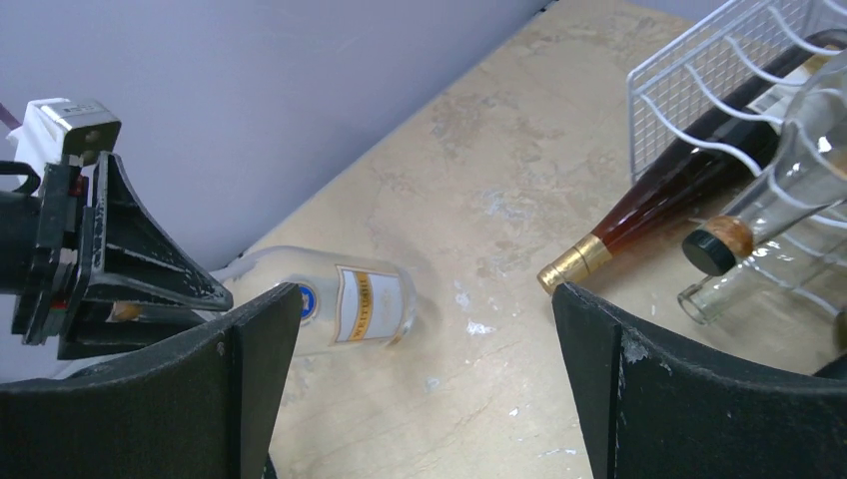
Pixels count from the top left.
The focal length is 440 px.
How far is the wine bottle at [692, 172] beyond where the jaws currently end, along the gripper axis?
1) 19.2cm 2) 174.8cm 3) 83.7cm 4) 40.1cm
1
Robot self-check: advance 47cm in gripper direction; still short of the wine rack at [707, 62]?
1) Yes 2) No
2
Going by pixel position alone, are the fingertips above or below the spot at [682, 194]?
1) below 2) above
1
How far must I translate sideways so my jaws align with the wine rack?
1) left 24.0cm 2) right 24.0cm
2
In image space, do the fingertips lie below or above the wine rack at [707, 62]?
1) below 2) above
1
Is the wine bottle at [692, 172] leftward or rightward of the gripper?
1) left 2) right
2
